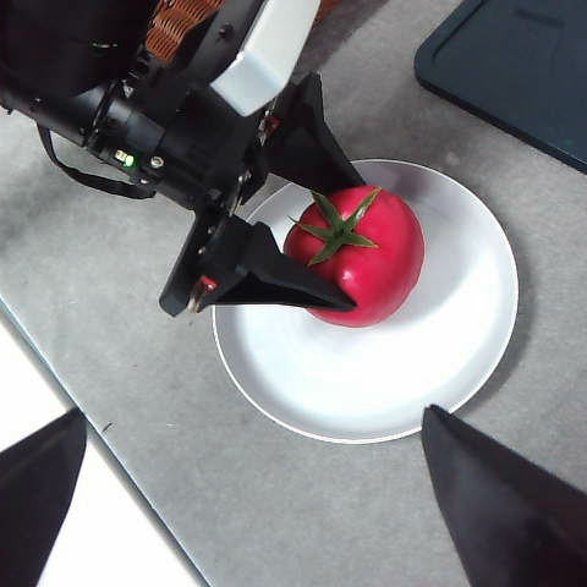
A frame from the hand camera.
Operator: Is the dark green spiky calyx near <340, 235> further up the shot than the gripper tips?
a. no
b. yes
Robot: b.
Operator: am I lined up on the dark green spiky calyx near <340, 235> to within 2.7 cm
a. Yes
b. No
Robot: b.
